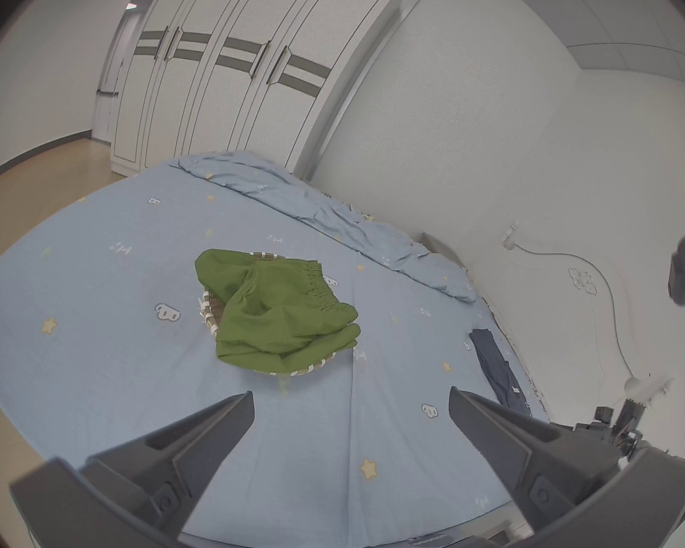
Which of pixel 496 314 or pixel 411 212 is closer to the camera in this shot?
pixel 496 314

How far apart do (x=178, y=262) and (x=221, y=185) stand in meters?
0.515

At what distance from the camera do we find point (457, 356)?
0.664m

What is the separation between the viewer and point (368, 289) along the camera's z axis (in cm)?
71.3

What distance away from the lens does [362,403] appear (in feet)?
1.243

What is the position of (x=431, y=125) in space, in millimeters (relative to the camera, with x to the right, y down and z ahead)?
(692, -1194, 1438)

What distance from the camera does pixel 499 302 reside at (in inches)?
48.36

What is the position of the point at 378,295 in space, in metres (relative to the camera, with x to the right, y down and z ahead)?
(0.120, 0.072, 0.713)

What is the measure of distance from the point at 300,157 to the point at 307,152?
160 millimetres

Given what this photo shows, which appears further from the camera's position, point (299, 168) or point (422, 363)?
point (299, 168)

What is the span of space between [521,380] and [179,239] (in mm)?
1435

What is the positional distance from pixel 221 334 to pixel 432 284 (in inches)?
38.05

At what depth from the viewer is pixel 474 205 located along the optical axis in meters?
1.778

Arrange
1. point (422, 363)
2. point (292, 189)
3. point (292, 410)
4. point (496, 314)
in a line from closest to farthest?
point (292, 410) → point (422, 363) → point (292, 189) → point (496, 314)

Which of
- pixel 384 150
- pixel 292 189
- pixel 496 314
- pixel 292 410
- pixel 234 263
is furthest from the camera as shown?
pixel 384 150

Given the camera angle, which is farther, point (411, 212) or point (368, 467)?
point (411, 212)

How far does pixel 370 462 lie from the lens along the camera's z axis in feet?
0.943

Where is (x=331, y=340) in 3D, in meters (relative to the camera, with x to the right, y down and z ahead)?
(-0.020, 0.113, 0.353)

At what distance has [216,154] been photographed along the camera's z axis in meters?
0.924

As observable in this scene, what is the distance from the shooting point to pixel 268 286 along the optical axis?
41.3 cm

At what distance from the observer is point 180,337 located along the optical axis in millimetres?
310

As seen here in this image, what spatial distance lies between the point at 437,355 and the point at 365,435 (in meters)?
0.385

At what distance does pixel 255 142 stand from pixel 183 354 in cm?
129.3
